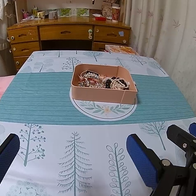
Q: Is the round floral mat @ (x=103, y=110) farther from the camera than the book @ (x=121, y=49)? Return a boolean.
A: false
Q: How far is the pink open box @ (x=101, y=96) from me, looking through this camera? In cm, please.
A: 33.7 centimeters
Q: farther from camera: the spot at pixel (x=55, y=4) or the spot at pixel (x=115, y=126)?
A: the spot at pixel (x=55, y=4)
